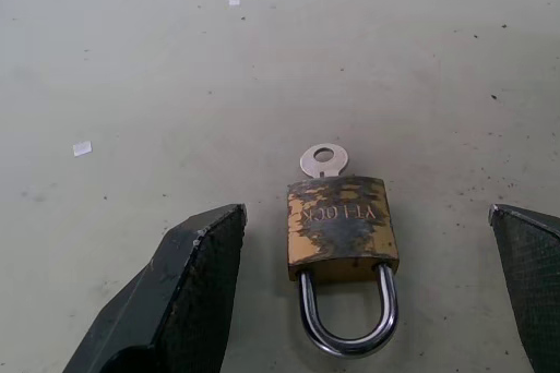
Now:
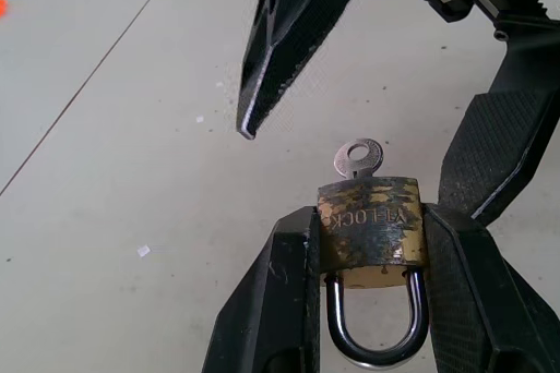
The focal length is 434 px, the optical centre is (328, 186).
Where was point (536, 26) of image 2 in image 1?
moved
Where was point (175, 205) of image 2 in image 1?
[154, 99]
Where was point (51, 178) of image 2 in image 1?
[14, 21]
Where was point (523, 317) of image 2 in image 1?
on the gripper
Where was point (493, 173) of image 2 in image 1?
moved
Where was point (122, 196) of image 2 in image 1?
[90, 68]
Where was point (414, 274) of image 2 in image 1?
on the gripper
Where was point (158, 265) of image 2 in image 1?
[94, 176]
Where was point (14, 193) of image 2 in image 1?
out of view
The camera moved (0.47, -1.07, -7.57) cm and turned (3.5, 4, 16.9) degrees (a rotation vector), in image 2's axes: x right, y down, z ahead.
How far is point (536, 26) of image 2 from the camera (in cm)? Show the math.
Same point in image 1: it moved, so can't triangulate
Depth ≈ 12.9 cm
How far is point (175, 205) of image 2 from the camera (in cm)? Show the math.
Same point in image 1: (154, 99)
Lens distortion: small
With the camera's turn undone = (154, 99) rotated by (-3.5, -4, -16.9) degrees = (105, 184)
Parallax in x = 105 - 175 = -70 px
Pixels from centre = 105 - 328 = -223 px
Depth = (focal length × move right - pixels from centre × move ahead) / parallax = (434 × 0.47 - (-223) × (-7.57)) / (-70) = (203.98 - 1688.11) / (-70) = -1484.13 / (-70) = 21.2 cm
